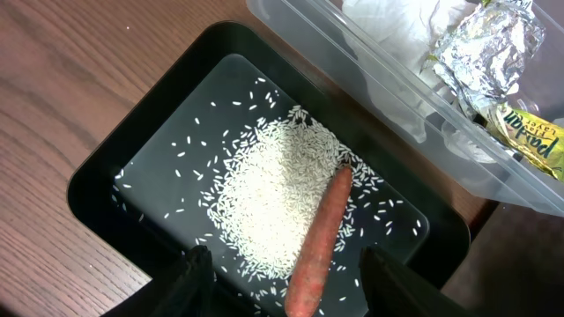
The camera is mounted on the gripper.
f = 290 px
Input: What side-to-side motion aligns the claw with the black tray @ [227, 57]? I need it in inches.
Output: left 2
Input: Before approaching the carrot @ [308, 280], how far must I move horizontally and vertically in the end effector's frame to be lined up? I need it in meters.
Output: right 0.02; down 0.11
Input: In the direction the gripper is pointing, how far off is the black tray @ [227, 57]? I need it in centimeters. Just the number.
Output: 19
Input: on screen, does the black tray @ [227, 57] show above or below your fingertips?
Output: above
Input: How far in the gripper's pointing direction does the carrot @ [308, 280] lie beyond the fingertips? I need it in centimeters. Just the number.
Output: 9
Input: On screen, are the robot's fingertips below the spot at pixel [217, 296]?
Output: no
